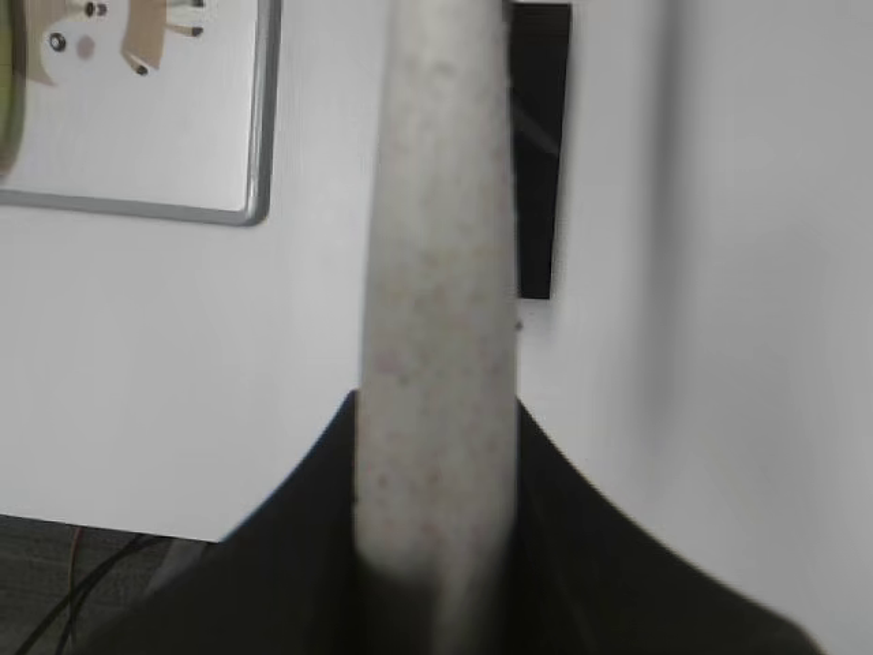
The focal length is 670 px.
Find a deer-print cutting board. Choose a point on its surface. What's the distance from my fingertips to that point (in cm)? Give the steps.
Where the fingertips would meet: at (432, 442), depth: about 12.1 cm
Deer-print cutting board: at (150, 112), depth: about 38.7 cm
Ahead = object depth - fingertip depth = 38.7 - 12.1 = 26.6 cm
Right of the fingertips: about -16.4 cm
Down from the fingertips: about -13.4 cm
Total distance = sqrt(ahead^2 + right^2 + down^2) = sqrt(26.6^2 + (-16.4)^2 + (-13.4)^2) = 34.0 cm
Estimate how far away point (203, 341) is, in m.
0.399
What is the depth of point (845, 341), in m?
0.359
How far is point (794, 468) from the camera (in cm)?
36.8
